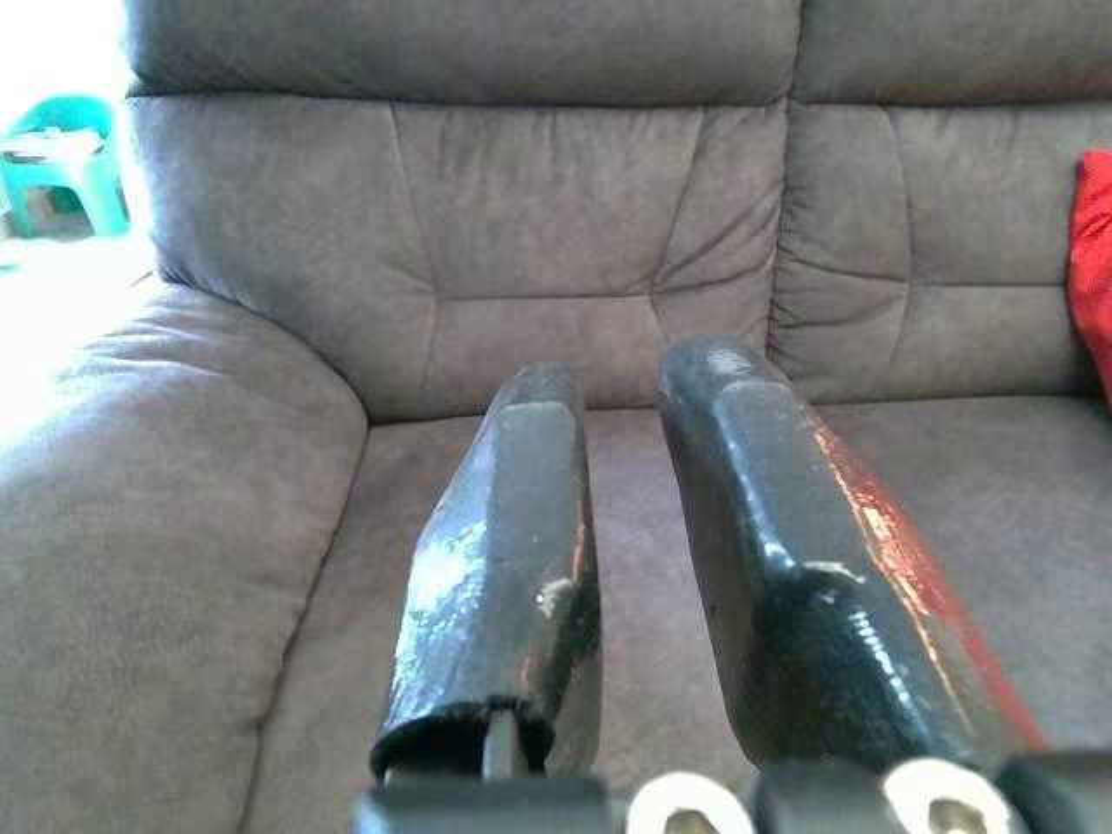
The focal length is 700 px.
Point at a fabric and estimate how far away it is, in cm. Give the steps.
Pixel: (1090, 235)
Opposite edges: (1090, 152), (1090, 350)
Apparent size = 350 - 152 = 198 px
True size ≈ 20.9 cm
Depth = focal length · true size / apparent size = 700 · 20.9 / 198 = 73.9 cm
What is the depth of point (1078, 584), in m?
0.526
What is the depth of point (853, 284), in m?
0.760
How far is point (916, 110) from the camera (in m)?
0.735
